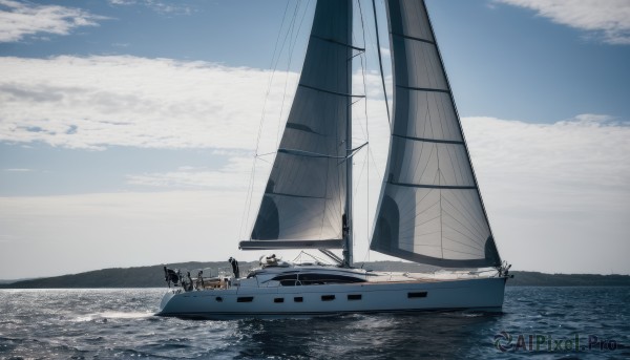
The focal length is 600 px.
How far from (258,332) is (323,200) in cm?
794

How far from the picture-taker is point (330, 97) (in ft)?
97.8

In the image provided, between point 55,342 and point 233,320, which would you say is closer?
point 55,342

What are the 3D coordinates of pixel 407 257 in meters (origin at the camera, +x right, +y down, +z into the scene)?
(4.27, 3.57, 27.66)

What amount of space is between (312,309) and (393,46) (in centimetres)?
1294

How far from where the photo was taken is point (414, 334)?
70.7ft

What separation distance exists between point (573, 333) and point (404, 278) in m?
7.49

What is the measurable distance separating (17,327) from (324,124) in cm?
1786

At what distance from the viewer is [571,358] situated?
18.0 meters

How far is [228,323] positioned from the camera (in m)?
26.7

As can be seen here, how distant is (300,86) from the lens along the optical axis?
29.9 metres

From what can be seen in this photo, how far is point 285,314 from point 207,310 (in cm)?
385

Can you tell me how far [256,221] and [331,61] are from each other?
28.8ft

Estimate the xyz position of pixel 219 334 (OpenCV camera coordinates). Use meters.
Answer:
(-3.70, 6.01, 23.44)

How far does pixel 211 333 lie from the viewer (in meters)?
23.8

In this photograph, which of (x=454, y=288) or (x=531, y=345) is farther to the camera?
(x=454, y=288)

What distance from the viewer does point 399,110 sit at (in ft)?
93.6

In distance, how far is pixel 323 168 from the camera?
96.4 feet

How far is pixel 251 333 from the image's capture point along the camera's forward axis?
23.3 meters

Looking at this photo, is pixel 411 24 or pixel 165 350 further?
pixel 411 24

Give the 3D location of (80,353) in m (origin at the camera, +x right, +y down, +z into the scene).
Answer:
(-7.69, 5.67, 19.70)
